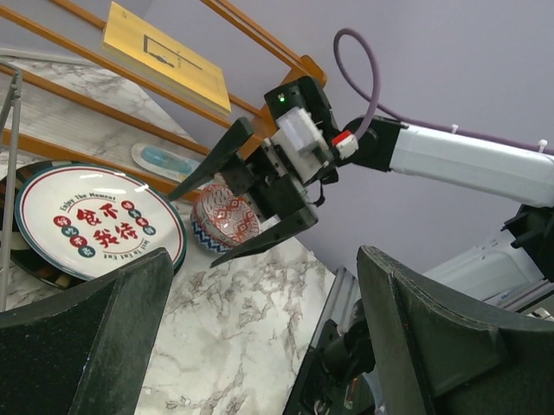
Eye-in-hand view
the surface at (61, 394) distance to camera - 7.3 cm
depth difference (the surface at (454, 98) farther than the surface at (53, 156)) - 16.7 cm
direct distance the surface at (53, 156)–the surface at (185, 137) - 34.8 cm
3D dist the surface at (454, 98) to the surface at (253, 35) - 39.2 cm
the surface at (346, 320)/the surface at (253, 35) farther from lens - the surface at (346, 320)
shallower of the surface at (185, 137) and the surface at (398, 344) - the surface at (398, 344)
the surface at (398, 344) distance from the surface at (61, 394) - 8.7 cm
